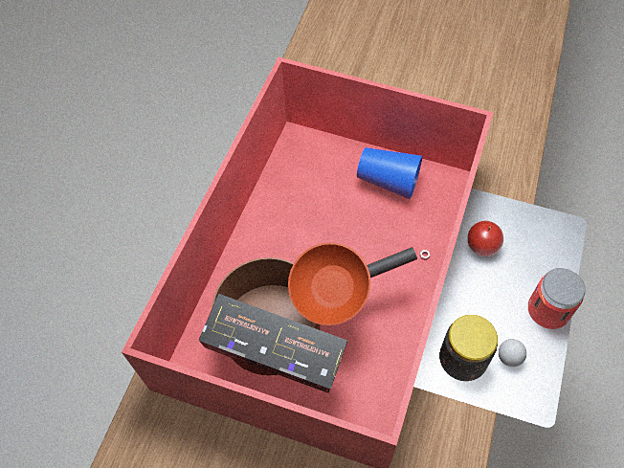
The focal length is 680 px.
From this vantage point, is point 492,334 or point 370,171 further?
point 370,171

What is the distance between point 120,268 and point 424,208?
4.250ft

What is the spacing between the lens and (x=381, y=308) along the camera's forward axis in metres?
1.164

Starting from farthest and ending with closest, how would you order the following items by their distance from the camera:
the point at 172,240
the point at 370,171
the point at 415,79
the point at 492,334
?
the point at 172,240 > the point at 415,79 > the point at 370,171 > the point at 492,334

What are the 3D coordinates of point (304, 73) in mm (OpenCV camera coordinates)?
(-13, -293, 1241)

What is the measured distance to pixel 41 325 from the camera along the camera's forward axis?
2.149 m

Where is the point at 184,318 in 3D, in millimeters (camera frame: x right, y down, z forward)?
(-211, 140, 1137)

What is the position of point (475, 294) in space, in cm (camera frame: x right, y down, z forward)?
(28.6, 10.6, 117.5)

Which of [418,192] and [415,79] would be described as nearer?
[418,192]

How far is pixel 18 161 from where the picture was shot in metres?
2.478

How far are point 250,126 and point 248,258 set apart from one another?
0.767 ft

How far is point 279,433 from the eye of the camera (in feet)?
3.445

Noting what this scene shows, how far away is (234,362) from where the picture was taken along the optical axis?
1.123m

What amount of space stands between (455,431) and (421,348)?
0.644 feet

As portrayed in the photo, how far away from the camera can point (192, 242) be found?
107.6cm

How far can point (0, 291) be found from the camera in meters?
2.214

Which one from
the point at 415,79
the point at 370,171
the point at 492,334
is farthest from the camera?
the point at 415,79

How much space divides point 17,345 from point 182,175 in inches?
30.08

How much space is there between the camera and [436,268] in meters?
1.200

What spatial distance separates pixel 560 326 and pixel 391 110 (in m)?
0.485

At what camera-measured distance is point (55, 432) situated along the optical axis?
6.490 ft

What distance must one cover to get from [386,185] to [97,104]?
1.706 meters
